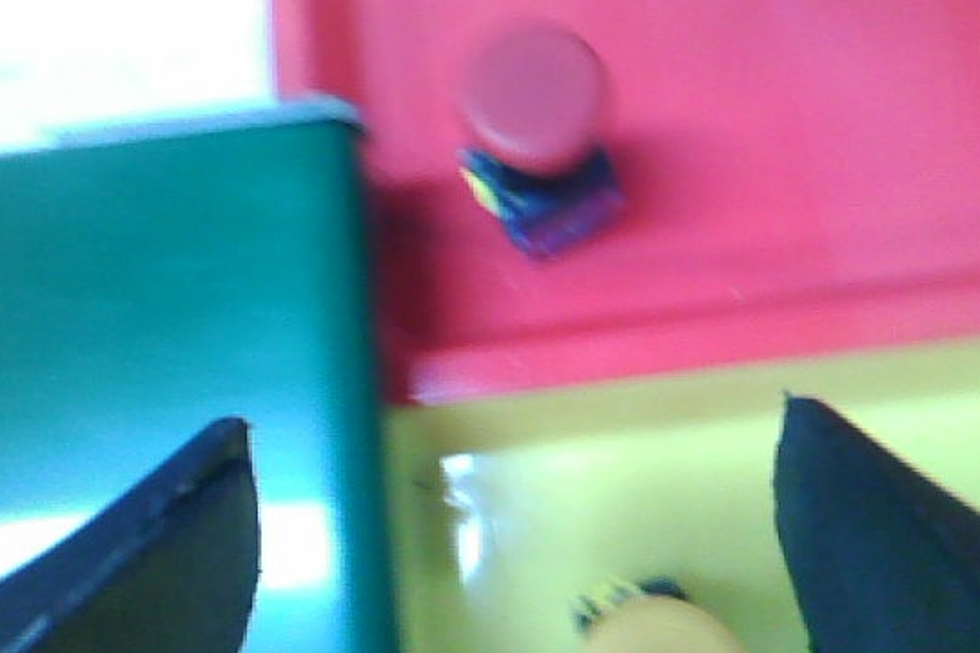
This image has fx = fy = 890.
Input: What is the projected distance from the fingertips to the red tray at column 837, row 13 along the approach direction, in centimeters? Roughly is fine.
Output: About 21 cm, forward only.
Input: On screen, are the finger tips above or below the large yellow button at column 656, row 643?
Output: In the image, the finger tips are above the large yellow button at column 656, row 643.
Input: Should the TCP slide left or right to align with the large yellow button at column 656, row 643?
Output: Confirmed: right.
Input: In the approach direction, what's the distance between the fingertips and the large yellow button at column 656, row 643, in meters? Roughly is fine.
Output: 0.04 m.
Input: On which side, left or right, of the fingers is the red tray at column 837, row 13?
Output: I'm going with right.
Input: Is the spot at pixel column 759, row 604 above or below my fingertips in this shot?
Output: The spot at pixel column 759, row 604 appears below the fingertips in the shot.
